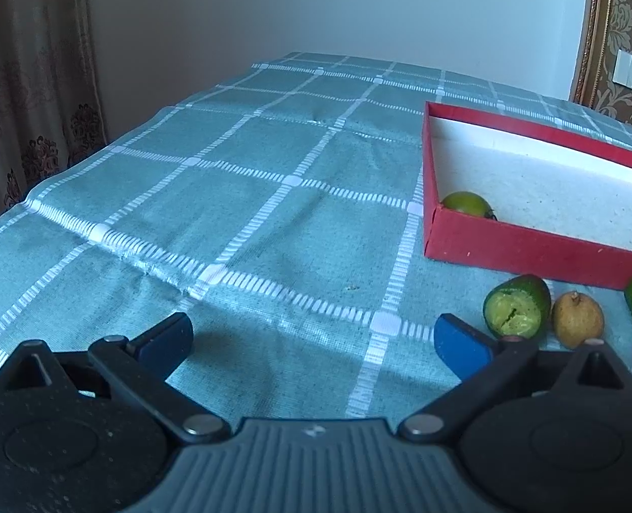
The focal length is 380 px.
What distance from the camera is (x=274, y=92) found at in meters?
0.435

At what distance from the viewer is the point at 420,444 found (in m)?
0.059

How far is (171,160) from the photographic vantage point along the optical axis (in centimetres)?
29.1

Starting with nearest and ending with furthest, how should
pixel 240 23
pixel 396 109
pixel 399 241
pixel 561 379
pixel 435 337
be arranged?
pixel 561 379
pixel 435 337
pixel 399 241
pixel 396 109
pixel 240 23

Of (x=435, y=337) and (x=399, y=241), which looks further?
(x=399, y=241)

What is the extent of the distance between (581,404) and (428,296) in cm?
12.8

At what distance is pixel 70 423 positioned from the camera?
0.178 ft

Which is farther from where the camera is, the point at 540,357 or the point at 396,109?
the point at 396,109

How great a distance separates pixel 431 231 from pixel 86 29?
0.987 m

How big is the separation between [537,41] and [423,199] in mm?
788

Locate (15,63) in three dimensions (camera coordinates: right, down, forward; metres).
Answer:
(-0.661, -0.403, 0.543)

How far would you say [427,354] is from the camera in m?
0.157

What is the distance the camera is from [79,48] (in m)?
0.710

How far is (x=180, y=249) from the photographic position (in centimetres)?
20.4

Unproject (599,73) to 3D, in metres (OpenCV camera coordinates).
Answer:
(0.690, -0.421, 0.635)

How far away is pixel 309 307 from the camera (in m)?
0.177

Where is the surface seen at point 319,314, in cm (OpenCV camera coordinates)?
(0.2, 2.7, 17.3)

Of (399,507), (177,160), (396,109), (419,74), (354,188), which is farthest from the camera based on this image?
(419,74)

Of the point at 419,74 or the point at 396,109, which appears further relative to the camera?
the point at 419,74

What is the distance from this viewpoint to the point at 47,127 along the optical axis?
69.4 cm

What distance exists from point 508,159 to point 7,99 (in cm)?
93.4

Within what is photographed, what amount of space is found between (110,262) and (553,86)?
3.246 ft

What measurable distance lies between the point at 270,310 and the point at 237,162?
6.15 inches
